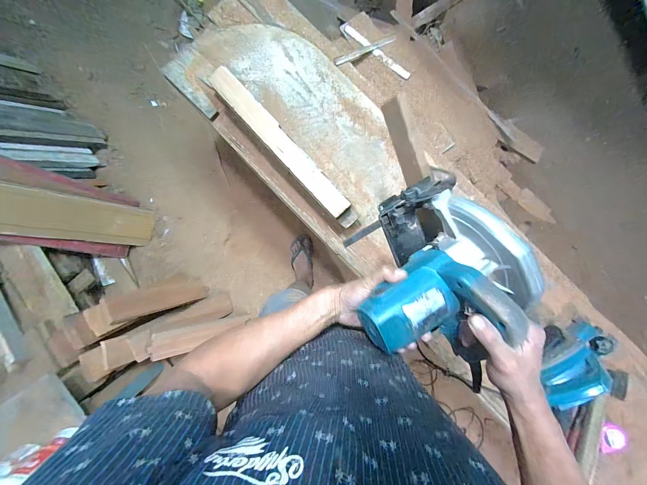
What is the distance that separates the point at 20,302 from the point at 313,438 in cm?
145.3

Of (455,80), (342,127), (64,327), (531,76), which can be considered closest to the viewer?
(342,127)

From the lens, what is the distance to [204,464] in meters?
0.190

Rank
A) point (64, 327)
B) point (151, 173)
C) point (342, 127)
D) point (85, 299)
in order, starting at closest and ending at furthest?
point (342, 127) < point (64, 327) < point (85, 299) < point (151, 173)

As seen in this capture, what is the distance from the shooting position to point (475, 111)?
93.1 centimetres

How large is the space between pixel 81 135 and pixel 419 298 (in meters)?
1.704

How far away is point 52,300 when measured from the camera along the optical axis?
1.070 meters

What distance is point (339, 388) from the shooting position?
315 millimetres

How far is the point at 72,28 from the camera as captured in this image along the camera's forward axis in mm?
1326

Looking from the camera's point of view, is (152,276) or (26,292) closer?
(26,292)

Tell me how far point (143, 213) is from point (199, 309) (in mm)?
592

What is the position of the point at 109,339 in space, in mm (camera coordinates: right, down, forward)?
(-845, 382, 1076)

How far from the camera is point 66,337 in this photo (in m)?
1.048

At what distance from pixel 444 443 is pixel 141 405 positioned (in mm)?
281

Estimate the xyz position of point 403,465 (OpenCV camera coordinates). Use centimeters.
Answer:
(6.5, 18.0, 22.0)

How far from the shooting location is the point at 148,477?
174mm

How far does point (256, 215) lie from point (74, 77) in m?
1.095

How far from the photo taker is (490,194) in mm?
981

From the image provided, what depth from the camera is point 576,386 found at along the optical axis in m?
0.658

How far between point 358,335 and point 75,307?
123.9 centimetres

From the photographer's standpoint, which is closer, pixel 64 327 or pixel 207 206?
pixel 64 327

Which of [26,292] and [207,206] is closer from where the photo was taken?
[26,292]

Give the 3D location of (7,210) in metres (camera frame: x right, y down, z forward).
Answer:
(-1.214, -0.125, 1.049)
